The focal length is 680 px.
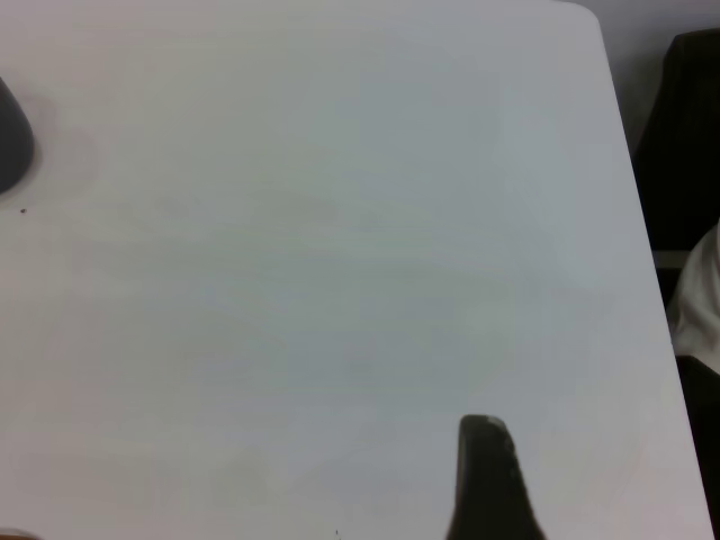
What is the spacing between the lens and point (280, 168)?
1.982 feet

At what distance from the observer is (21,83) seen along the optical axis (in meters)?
0.63

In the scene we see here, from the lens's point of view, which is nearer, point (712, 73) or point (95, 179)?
point (95, 179)

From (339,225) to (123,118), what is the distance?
22.2 cm

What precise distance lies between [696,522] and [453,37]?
49.8 cm

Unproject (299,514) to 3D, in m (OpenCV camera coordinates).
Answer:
(-0.035, 0.157, 0.451)

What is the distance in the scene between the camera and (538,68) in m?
0.70

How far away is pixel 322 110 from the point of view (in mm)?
644

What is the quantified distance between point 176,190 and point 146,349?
0.15 metres

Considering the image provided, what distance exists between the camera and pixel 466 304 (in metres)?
0.55

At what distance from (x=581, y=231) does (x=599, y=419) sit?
0.557ft

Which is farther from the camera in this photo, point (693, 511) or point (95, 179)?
point (95, 179)

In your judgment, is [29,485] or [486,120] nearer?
[29,485]

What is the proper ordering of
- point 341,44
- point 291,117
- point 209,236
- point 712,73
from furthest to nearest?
point 712,73 > point 341,44 > point 291,117 > point 209,236

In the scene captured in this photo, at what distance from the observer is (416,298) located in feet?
1.79

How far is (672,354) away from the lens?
0.54 m

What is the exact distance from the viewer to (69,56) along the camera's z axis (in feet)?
2.15

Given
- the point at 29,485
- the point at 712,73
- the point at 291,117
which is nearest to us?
the point at 29,485

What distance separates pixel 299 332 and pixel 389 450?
0.11m

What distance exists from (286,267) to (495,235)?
0.18 meters

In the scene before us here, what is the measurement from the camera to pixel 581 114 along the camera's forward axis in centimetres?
66.8

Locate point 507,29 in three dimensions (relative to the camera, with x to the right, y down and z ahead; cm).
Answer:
(16.2, -25.9, 72.6)

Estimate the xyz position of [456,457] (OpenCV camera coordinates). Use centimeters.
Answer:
(7.1, 12.7, 48.0)
